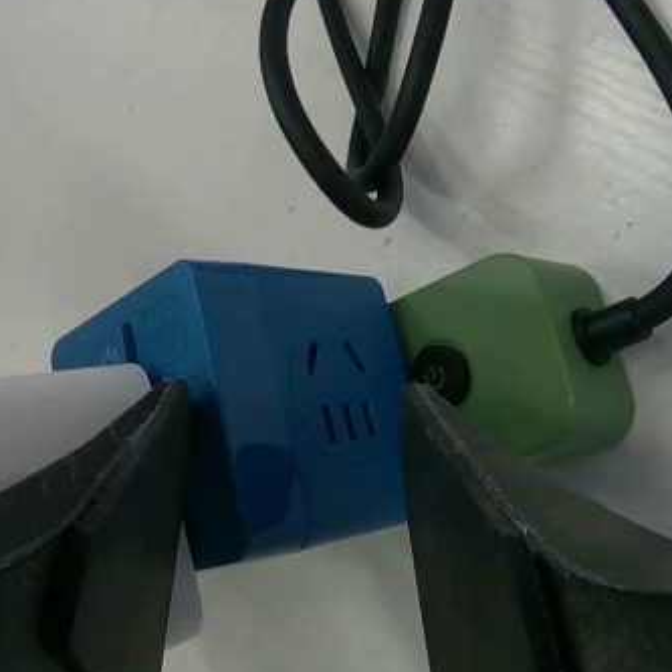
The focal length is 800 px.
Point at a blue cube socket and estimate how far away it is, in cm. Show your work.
Pixel: (287, 356)
Endpoints: (202, 263), (275, 554)
Apparent size = √((275 − 202)² + (554 − 263)²) = 300 px
Physical size ≈ 5.7 cm
Depth = focal length × physical size ÷ apparent size = 800 × 5.7 ÷ 300 = 15.2 cm
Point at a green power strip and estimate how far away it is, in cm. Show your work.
Pixel: (489, 340)
Endpoints: (483, 261), (545, 459)
Apparent size = √((545 − 483)² + (459 − 261)²) = 207 px
Physical size ≈ 4.6 cm
Depth = focal length × physical size ÷ apparent size = 800 × 4.6 ÷ 207 = 17.8 cm
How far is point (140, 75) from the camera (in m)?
0.347
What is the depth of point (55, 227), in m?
0.388
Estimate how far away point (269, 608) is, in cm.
26.1
